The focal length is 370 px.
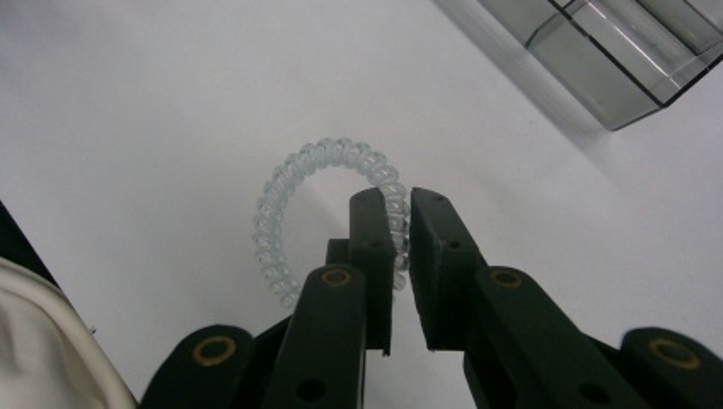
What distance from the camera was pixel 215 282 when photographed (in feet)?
0.635

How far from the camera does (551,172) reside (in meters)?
0.192

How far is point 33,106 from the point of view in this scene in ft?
0.694

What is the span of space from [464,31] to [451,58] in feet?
0.058

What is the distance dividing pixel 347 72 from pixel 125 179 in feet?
0.446

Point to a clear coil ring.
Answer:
(294, 183)

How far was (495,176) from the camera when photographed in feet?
0.633

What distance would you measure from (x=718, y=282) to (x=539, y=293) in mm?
185

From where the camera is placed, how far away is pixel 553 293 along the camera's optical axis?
18.4cm

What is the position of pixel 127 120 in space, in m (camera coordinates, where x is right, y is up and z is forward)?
(-0.132, 0.047, 0.208)

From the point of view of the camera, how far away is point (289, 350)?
54 millimetres

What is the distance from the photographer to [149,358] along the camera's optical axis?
190 millimetres

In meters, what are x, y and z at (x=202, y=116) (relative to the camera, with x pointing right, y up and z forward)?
(-0.088, 0.049, 0.206)

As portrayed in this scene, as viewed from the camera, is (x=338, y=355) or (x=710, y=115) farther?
(x=710, y=115)

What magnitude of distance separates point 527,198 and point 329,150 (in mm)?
135

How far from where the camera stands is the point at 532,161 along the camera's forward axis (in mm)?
193

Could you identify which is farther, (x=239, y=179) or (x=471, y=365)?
(x=239, y=179)

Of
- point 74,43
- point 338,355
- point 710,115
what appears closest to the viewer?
point 338,355
